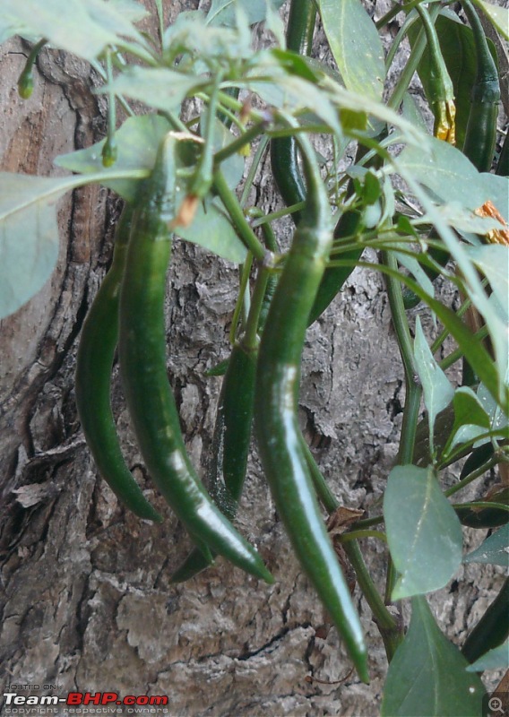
how long is the thing, the green chili pepper seen at [286, 410]
Reply in plain English. Answer: 4.6 inches, roughly.
The green chili pepper seen at [286, 410] is how far from the camera? Reply in plain English. Answer: Close to 8.7 inches.
